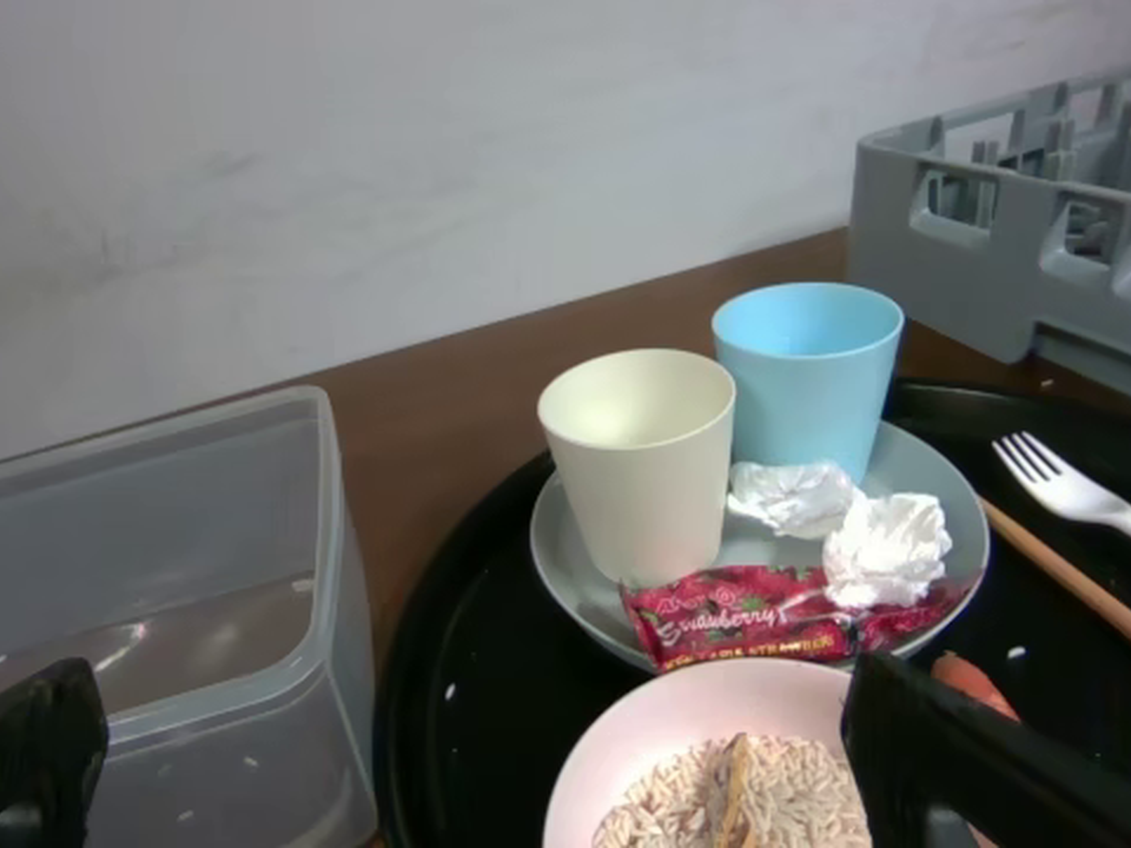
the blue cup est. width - 2.7 in
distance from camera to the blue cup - 14.0 in
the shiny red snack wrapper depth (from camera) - 11.4 in
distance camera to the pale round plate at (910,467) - 13.7 in
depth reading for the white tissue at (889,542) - 11.9 in
